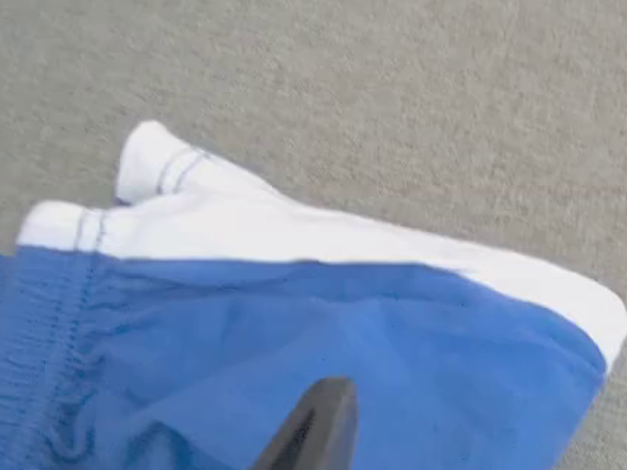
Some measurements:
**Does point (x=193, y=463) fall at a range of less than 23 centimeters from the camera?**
yes

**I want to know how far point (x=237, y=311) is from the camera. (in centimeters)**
About 19 centimeters from the camera.

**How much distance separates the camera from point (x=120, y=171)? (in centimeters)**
Looks like 22 centimeters.

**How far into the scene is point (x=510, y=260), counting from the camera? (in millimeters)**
That's 185 millimeters.

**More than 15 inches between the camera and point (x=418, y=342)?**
no

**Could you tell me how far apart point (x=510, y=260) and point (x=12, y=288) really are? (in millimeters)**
Roughly 124 millimeters.

